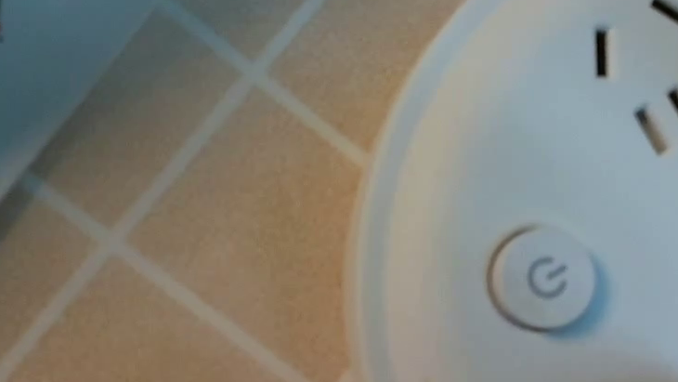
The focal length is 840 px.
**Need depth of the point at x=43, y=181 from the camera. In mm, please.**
147 millimetres

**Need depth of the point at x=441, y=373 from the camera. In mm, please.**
118 millimetres

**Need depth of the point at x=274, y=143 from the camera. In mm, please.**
151 millimetres

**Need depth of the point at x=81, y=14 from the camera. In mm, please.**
151 millimetres

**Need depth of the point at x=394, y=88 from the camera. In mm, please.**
154 millimetres

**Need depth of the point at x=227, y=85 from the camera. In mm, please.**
152 millimetres

